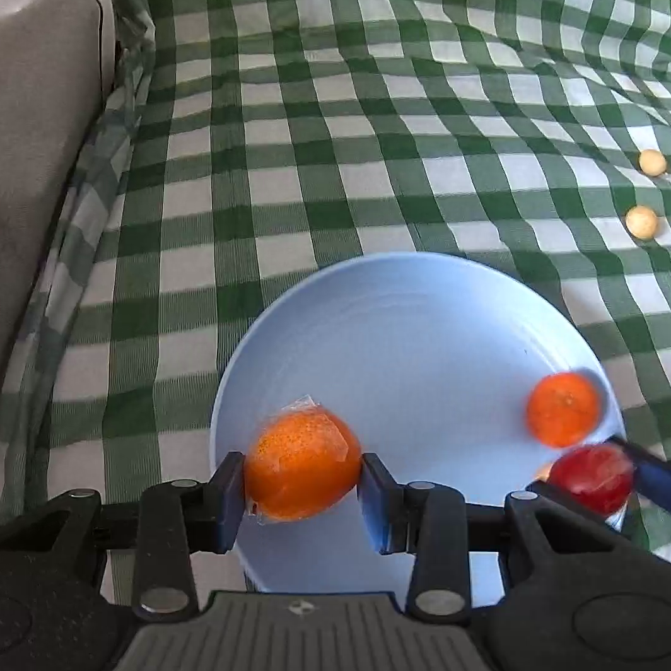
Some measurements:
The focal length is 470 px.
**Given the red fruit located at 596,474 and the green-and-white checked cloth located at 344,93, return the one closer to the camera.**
The red fruit.

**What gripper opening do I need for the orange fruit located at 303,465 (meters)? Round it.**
0.04 metres.

